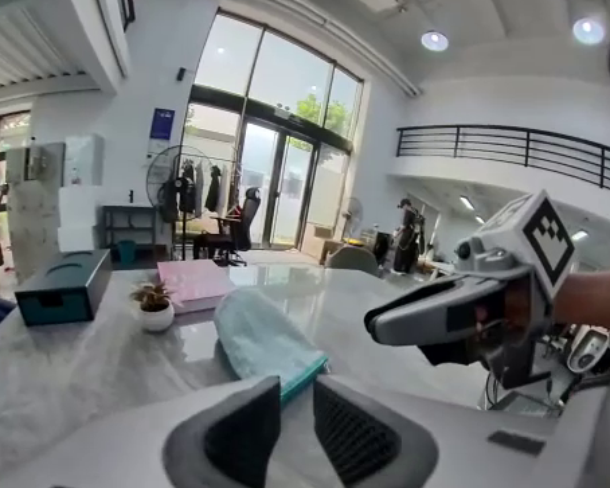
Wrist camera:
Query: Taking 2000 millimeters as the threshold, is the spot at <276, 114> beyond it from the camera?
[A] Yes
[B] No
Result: A
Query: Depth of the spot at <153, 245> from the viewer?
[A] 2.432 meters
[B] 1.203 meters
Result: A
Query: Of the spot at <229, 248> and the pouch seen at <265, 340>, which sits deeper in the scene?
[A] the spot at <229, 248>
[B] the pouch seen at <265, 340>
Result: A
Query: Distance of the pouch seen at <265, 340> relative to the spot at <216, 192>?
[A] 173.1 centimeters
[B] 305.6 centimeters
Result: B
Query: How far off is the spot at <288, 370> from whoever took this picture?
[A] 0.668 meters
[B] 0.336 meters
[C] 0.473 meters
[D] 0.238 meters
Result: D
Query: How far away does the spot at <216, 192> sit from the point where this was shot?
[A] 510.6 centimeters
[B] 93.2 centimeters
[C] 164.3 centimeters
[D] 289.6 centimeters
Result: D
